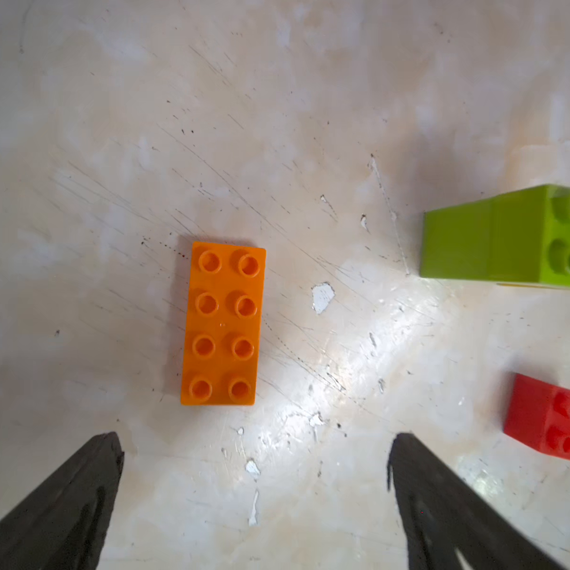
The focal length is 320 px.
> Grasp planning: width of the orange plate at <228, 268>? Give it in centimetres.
Around 3.1 cm across.
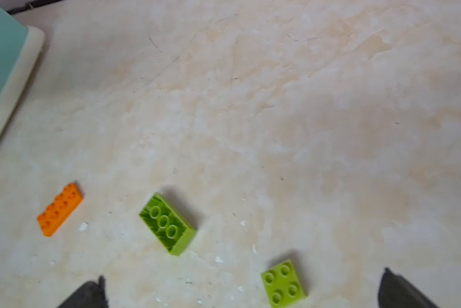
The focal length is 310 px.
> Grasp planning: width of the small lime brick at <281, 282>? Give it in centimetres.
Around 3.2 cm across.
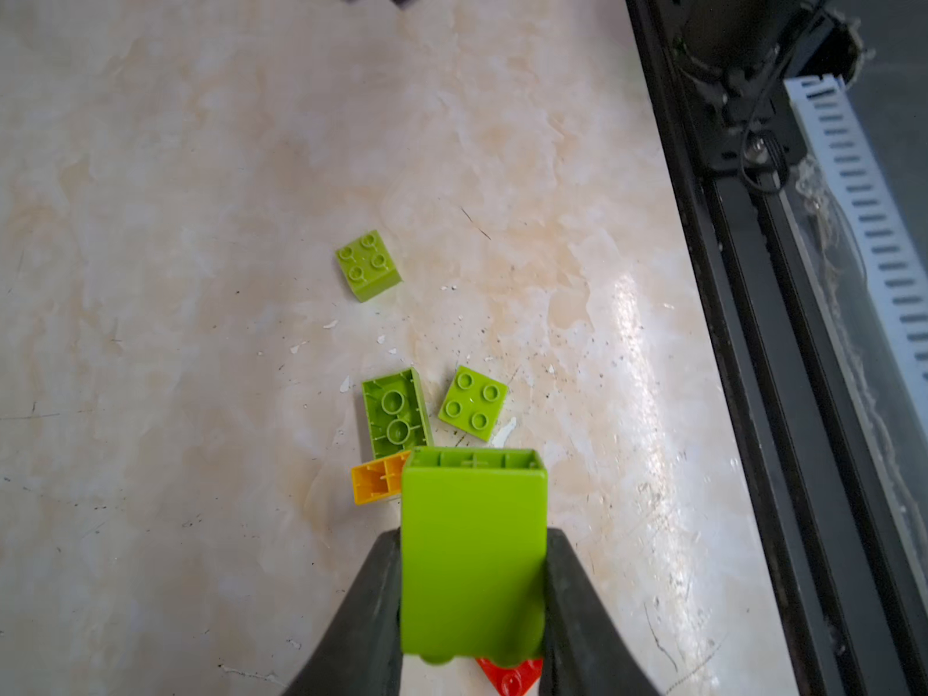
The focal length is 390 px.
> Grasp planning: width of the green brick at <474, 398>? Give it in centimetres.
Around 3.2 cm across.
